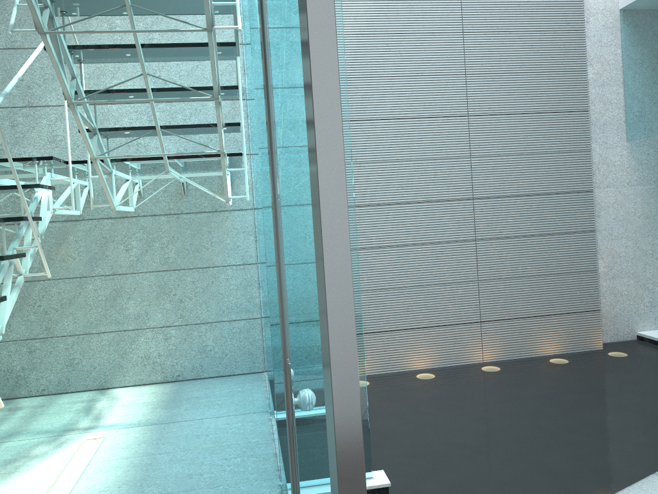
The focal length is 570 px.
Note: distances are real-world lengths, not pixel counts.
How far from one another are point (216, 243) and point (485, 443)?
2288mm

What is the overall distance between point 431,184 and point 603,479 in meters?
2.32

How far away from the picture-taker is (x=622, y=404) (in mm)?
3261

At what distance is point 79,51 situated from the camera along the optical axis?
8.33ft

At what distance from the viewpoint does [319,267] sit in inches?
23.0

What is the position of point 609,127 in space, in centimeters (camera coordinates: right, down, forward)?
(229, -81, 465)

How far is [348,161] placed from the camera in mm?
2393

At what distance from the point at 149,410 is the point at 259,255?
4.02 ft

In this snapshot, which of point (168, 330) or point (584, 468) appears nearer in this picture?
point (584, 468)

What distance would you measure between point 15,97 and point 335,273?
414 centimetres

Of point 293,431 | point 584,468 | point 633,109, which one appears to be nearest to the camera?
point 293,431

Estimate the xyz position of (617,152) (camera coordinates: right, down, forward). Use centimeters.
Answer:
(237, -61, 466)

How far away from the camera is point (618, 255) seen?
467 cm

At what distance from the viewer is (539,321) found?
437 centimetres

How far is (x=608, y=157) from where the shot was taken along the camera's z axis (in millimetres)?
4652

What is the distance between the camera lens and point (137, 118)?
13.4 ft

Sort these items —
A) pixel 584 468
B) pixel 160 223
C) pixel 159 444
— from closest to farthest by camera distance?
pixel 584 468, pixel 159 444, pixel 160 223

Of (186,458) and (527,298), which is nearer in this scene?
(186,458)

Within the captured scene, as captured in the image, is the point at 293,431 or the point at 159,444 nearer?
the point at 293,431

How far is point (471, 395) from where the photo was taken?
11.7ft

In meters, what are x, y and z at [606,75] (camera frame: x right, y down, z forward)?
(2.26, -1.23, 4.64)

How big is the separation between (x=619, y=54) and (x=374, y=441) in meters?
3.71

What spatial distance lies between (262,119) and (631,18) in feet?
13.1
